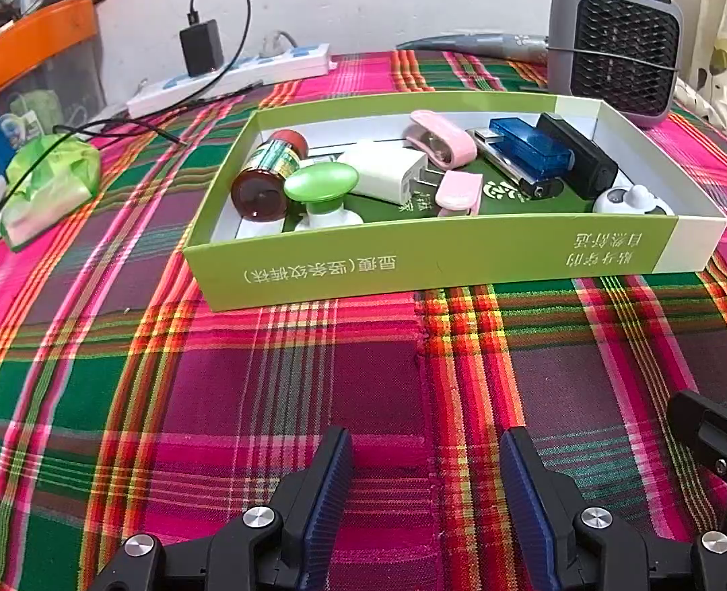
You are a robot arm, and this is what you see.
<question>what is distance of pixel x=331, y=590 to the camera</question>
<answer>9.3 centimeters</answer>
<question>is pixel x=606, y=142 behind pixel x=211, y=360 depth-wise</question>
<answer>Yes</answer>
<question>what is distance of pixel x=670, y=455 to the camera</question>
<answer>10.3 centimeters</answer>
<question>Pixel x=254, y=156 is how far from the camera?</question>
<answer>20.4 centimeters</answer>
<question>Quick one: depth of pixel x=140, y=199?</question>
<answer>26.3 centimeters</answer>
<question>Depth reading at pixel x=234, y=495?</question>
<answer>11.6 centimeters</answer>
